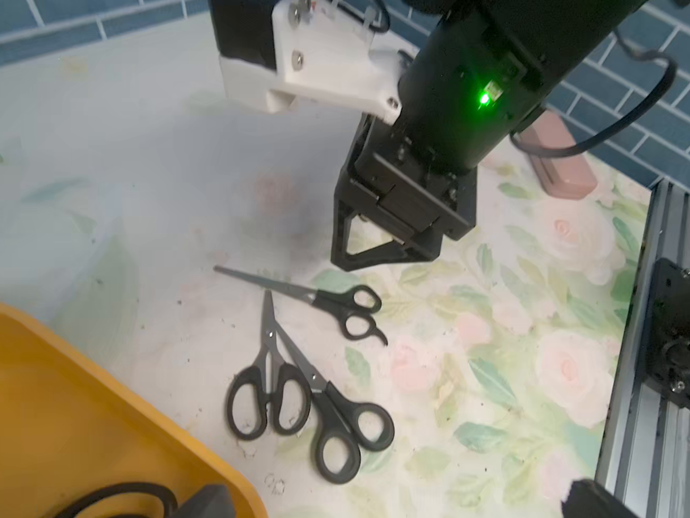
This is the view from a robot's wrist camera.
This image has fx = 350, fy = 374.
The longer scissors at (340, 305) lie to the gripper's left.
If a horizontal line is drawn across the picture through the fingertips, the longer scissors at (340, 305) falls above it.
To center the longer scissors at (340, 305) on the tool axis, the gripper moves 5.2 cm left and 7.5 cm down.
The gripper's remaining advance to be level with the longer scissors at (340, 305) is 21.9 cm.
